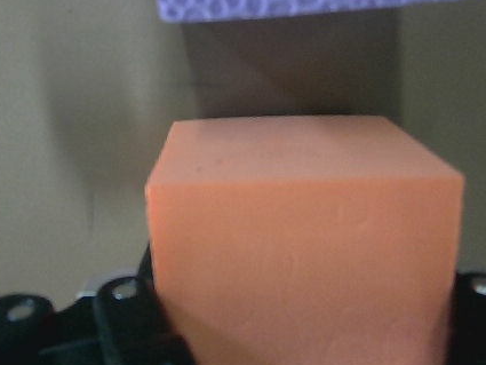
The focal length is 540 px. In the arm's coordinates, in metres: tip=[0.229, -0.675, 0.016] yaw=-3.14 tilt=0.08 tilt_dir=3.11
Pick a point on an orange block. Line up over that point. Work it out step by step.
Orange block: at (305, 231)
Spot straight below the gripper: (286, 234)
Gap right in the image ~ -0.002 m
Gap up in the image ~ 0.024 m
Image right, in the arm's axes = (cos(yaw), sin(yaw)) = (cos(-3.14), sin(-3.14)) = (-1.000, -0.002)
Image up, in the arm's axes = (-sin(yaw), cos(yaw)) = (0.002, -1.000)
Move = gap right * image right + gap up * image up = -0.002 * (-1.000, -0.002) + 0.024 * (0.002, -1.000) = (0.002, -0.024) m
Target = tip + move = (0.229, -0.675) + (0.002, -0.024) = (0.231, -0.699) m
Distance to move = sqrt(0.002**2 + (-0.024)**2) = 0.024 m
Lined up before moving (within 0.02 m)? 0.024 >= 0.02, so no
